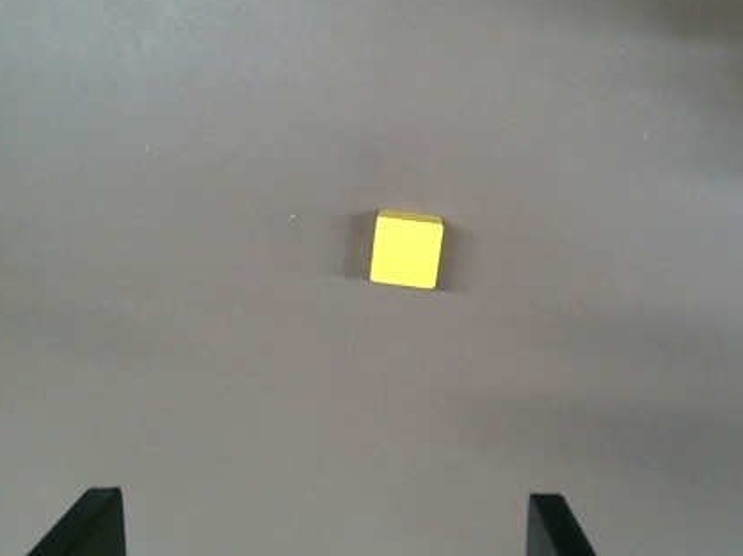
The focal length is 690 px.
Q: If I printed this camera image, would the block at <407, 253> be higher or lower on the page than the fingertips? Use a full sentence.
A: In the camera image, the block at <407, 253> appears higher than the fingertips.
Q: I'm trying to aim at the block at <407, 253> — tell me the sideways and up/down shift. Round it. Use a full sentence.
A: In its own frame, the gripper should go toward the block at <407, 253> by 0.04 m to the right and 0.02 m up.
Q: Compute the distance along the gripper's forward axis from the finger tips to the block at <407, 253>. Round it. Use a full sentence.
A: For the fingertips to be even with the block at <407, 253>, the arm must advance 0.36 m.
